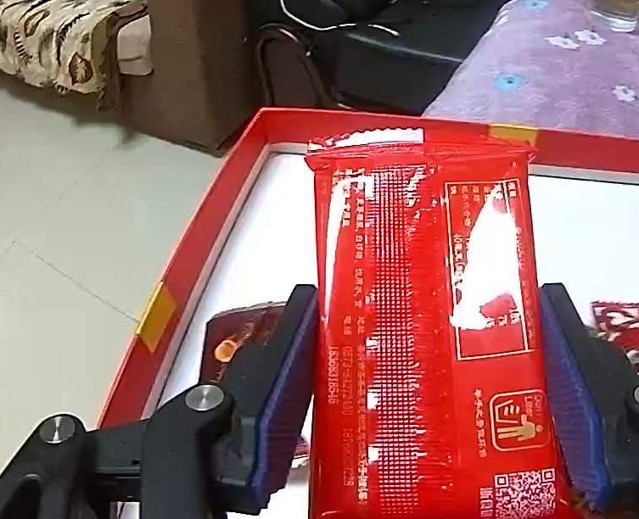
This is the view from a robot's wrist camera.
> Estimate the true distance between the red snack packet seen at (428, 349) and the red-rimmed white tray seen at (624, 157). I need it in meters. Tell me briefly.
Somewhere around 0.20 m.
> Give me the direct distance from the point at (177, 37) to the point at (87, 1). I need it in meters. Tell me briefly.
Straight line: 0.56 m.
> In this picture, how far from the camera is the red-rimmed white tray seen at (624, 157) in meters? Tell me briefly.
0.23 m from the camera.
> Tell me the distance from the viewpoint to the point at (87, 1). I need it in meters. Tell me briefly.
Roughly 1.47 m.
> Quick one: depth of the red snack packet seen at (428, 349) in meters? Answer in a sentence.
It's 0.11 m away.
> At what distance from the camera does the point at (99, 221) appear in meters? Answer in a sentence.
That's 1.37 m.
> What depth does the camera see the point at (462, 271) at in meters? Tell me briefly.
0.11 m or so.
